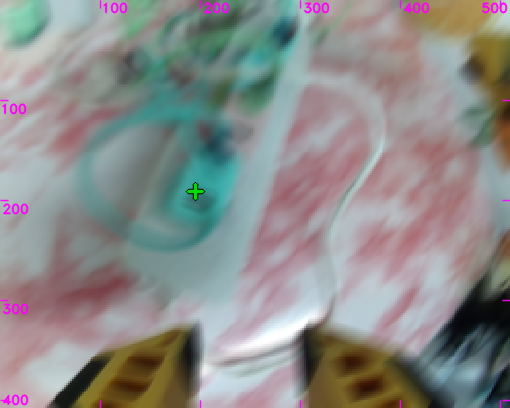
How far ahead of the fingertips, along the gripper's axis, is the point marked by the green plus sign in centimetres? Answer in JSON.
{"value_cm": 5.6}
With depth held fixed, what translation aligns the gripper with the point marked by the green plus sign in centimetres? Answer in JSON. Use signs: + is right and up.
{"right_cm": -1.7, "up_cm": 3.0}
